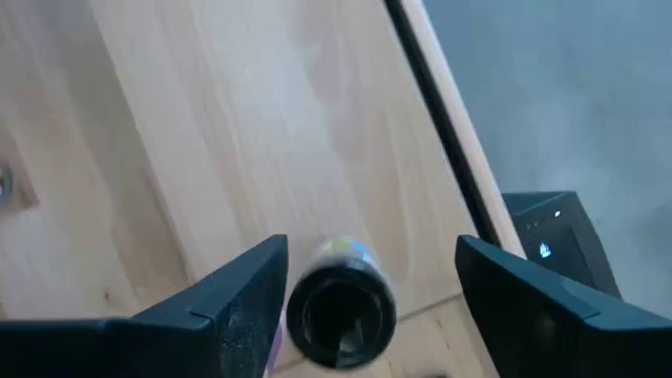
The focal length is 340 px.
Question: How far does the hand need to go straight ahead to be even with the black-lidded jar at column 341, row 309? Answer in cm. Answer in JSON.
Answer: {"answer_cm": 1.5}

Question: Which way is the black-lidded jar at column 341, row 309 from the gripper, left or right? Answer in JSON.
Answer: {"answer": "left"}

